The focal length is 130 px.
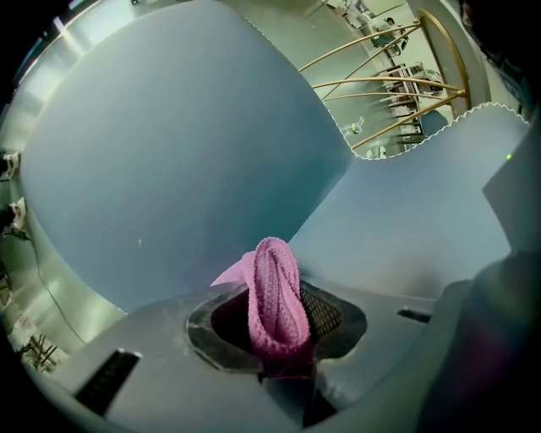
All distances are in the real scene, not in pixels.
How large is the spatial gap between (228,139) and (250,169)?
34mm

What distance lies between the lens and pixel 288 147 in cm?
12.5

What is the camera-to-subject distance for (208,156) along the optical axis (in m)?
0.10

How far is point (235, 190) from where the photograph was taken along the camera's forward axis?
0.371 feet

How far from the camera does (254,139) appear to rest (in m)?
0.11

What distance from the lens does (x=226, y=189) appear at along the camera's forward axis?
11.0 cm

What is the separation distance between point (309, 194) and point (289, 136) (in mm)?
68

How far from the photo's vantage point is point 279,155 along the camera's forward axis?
12.3 cm

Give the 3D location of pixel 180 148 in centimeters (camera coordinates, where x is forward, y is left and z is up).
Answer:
(8.7, 7.8, 5.6)

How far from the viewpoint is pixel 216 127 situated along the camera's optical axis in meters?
0.10

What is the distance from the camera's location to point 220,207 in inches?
4.37

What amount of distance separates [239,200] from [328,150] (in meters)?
0.13

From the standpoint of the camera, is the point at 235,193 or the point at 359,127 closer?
the point at 235,193

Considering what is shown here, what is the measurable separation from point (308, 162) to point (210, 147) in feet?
0.34

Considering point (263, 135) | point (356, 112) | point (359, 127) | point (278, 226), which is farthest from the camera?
point (356, 112)

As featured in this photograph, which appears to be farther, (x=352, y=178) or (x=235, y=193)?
(x=352, y=178)

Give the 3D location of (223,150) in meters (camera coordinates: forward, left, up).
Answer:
(0.102, 0.043, 0.057)
